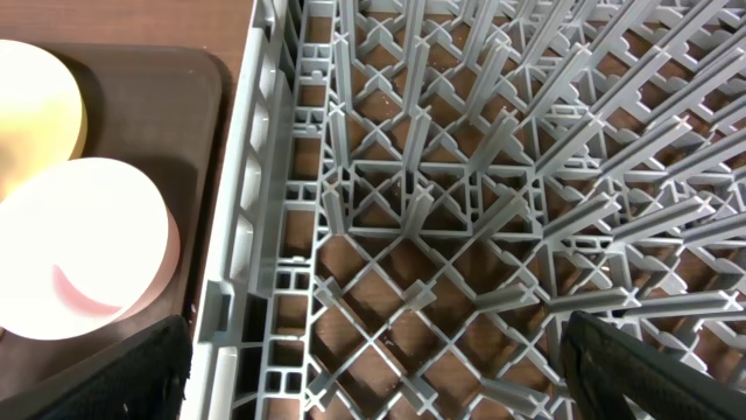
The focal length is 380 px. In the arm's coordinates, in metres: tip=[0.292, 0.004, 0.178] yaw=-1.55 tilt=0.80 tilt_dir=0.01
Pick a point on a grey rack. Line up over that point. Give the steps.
Grey rack: at (466, 210)
Going straight down, the gripper lands at: (367, 352)
Error right in the image ≈ 0.074 m
Error up in the image ≈ 0.102 m
Image right, in the arm's axes = (cos(yaw), sin(yaw)) = (cos(-1.55), sin(-1.55)) = (0.021, -1.000)
Image up, in the arm's axes = (-sin(yaw), cos(yaw)) = (1.000, 0.021)
Move = error right * image right + error up * image up = 0.074 * (0.021, -1.000) + 0.102 * (1.000, 0.021) = (0.104, -0.072) m
New position = tip + move = (0.292, 0.004) + (0.104, -0.072) = (0.396, -0.068) m
Distance to move = sqrt(0.104^2 + (-0.072)^2) = 0.126 m
Lined up already (within 0.02 m)? 0.126 >= 0.02, so no
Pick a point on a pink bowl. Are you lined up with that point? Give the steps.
Pink bowl: at (82, 251)
Going straight down, the gripper lands at: (367, 352)
Error right in the image ≈ -0.216 m
Error up in the image ≈ 0.067 m
Image right, in the arm's axes = (cos(yaw), sin(yaw)) = (cos(-1.55), sin(-1.55)) = (0.021, -1.000)
Image up, in the arm's axes = (-sin(yaw), cos(yaw)) = (1.000, 0.021)
Move = error right * image right + error up * image up = -0.216 * (0.021, -1.000) + 0.067 * (1.000, 0.021) = (0.062, 0.217) m
New position = tip + move = (0.292, 0.004) + (0.062, 0.217) = (0.354, 0.221) m
Distance to move = sqrt(0.062^2 + 0.217^2) = 0.226 m
Lined up (within 0.02 m)? 0.226 >= 0.02, so no
